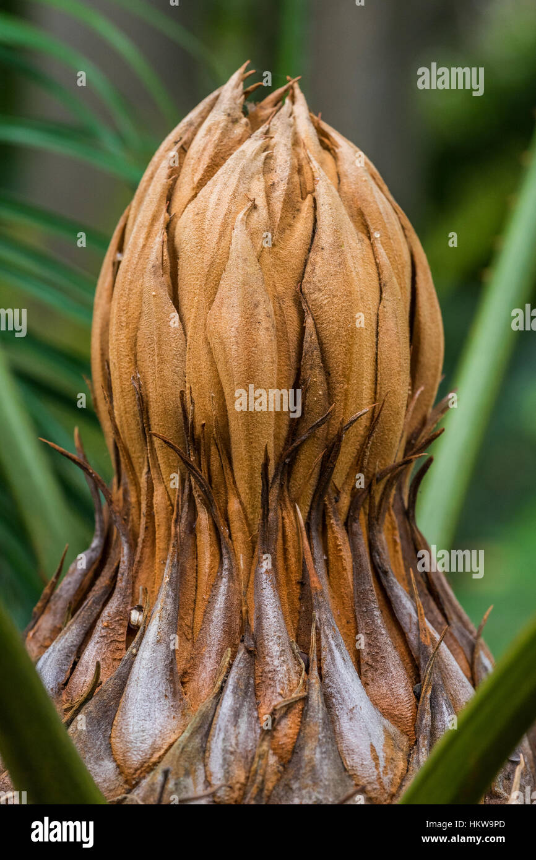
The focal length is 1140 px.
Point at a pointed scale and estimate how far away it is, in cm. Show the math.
Pixel: (354, 709)
Endpoints: (300, 518), (388, 799)
Size in the image = √((388 − 300)² + (799 − 518)²) = 294 px
True size ≈ 8.5 cm
Depth = focal length × true size ÷ size in the image = 1140 × 8.5 ÷ 294 = 33.0 cm
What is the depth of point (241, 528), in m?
0.35
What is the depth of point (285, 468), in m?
0.35
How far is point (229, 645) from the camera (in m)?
0.34
